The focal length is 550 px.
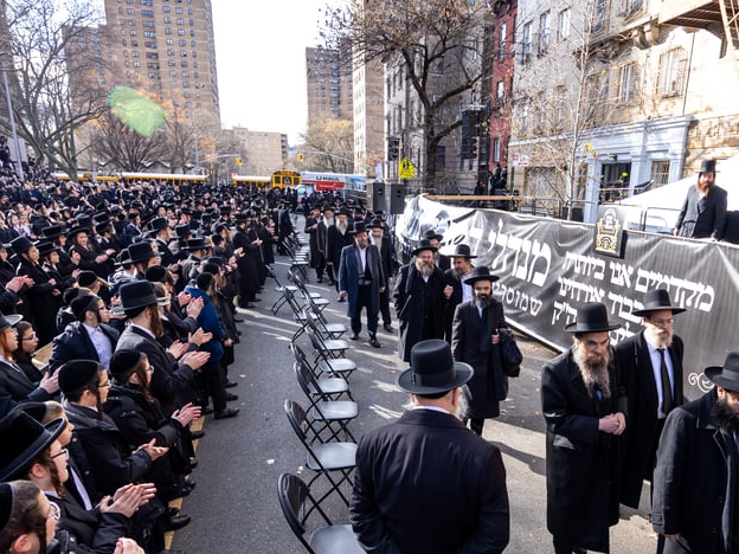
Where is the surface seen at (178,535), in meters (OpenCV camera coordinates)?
(-1.67, 2.35, 5.06)

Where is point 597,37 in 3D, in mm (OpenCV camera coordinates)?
(9496, -9694, 22634)

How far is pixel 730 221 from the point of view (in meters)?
8.02

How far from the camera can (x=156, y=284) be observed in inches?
255

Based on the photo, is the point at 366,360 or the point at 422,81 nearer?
the point at 366,360

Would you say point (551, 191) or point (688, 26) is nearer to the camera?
point (688, 26)

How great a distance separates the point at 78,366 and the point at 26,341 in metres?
2.88

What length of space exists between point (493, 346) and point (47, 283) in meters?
7.73

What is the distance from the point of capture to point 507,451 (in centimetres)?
619

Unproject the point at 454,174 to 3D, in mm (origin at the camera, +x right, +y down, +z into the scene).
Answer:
(8699, -9663, 54333)

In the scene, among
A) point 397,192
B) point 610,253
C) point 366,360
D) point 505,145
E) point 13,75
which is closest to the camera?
point 610,253

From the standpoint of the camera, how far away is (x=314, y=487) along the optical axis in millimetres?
5772

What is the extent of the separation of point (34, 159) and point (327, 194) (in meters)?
40.8

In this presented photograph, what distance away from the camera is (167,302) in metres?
7.18

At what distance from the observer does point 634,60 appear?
2080 cm

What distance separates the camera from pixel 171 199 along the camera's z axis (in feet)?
99.7

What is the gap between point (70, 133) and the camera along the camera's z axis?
62.1 m

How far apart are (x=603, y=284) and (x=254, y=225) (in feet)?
40.0

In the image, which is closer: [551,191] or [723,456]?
[723,456]

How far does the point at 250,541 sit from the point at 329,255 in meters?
12.3

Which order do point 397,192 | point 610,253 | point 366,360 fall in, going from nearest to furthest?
point 610,253
point 366,360
point 397,192

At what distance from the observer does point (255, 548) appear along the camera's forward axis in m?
4.74

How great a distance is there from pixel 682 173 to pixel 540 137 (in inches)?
332
